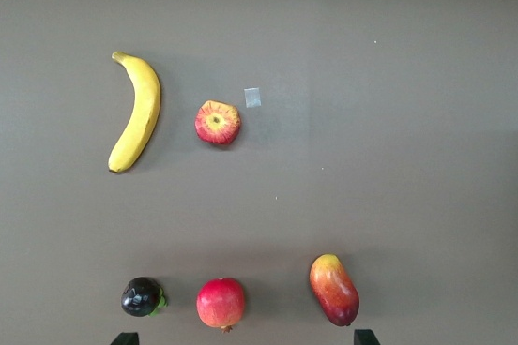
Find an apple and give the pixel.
(218, 124)
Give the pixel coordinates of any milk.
Can't see any milk.
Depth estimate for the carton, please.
Carton not found.
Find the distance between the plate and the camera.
Not in the image.
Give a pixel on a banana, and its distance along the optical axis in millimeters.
(139, 112), 564 millimeters
